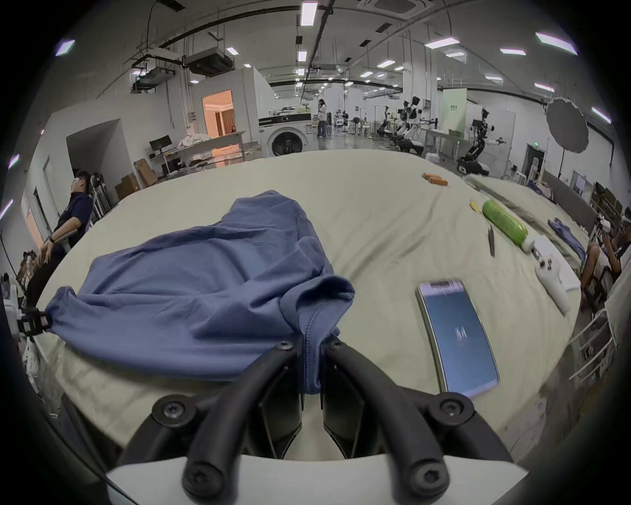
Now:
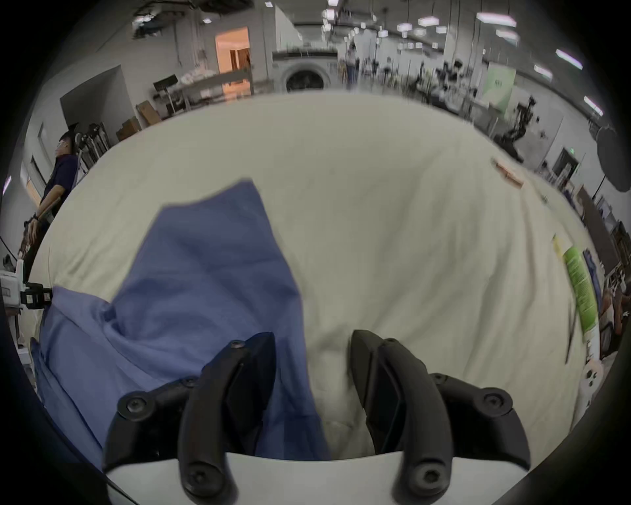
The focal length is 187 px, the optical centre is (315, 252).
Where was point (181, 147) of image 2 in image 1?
[225, 195]
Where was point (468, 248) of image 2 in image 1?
[372, 216]
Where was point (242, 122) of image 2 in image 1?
[261, 183]
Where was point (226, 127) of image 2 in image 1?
[252, 185]
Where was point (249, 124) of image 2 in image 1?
[267, 184]
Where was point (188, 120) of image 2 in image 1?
[215, 180]
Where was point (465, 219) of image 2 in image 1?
[372, 209]
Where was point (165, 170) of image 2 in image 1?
[221, 205]
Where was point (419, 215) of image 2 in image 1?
[349, 210]
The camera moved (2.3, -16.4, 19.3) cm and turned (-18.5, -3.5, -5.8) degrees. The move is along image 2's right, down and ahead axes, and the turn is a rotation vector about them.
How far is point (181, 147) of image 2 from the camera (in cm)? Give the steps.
Match in image 1: (225, 195)
Lens distortion: too large to triangulate
Depth by eye ≈ 24.2 cm
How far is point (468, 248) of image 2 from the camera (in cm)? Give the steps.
Match in image 1: (372, 216)
Lens distortion: too large to triangulate
Depth by eye ≈ 11.7 cm
